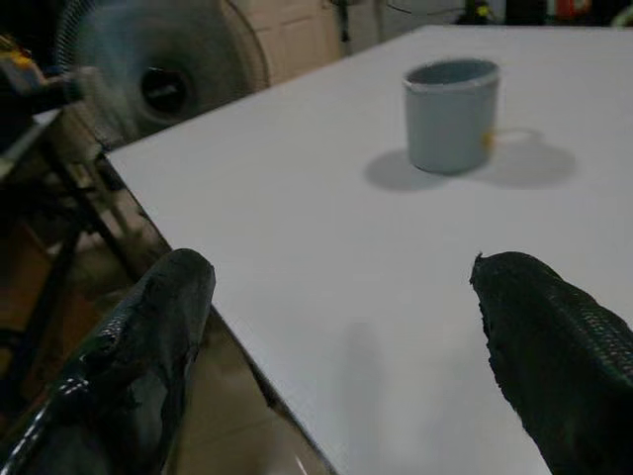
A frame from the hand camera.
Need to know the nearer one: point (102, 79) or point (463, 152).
point (463, 152)
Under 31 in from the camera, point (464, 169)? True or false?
true
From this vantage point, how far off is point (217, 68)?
~35.1 in
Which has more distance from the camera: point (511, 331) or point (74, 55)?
point (74, 55)
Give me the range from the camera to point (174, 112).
~35.1 in
